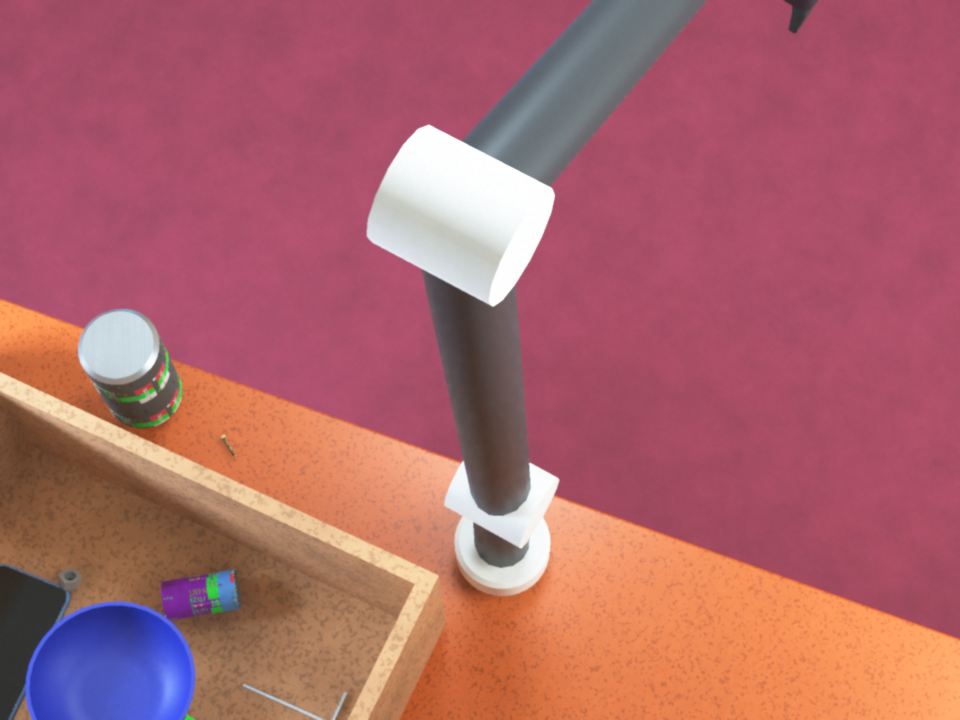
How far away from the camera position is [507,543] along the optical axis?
144.8cm

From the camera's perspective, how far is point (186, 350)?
2384 mm

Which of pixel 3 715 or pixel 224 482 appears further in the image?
pixel 3 715

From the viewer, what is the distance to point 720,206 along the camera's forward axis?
2.44m

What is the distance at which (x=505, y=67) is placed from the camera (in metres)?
2.52

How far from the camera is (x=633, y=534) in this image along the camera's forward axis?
1564 mm

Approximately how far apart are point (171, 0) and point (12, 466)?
1158mm

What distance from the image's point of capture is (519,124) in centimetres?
87.1

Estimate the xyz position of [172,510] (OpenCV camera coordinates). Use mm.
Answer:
(-260, 127, 1566)

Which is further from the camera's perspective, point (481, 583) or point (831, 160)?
point (831, 160)

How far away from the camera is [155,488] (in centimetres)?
150.9

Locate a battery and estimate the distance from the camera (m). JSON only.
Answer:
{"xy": [201, 595], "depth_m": 1.515}

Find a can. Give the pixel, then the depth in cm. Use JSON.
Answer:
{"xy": [130, 368], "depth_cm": 149.2}

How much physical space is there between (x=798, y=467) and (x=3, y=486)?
3.610ft

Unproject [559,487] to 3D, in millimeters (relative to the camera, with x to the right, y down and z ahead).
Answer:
(99, 159, 2314)

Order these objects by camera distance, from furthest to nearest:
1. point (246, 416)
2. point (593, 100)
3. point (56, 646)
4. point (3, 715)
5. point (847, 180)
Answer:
point (847, 180) → point (246, 416) → point (3, 715) → point (56, 646) → point (593, 100)

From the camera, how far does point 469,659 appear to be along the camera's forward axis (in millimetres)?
1529

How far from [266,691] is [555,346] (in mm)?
947

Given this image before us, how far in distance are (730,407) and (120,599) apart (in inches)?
40.16
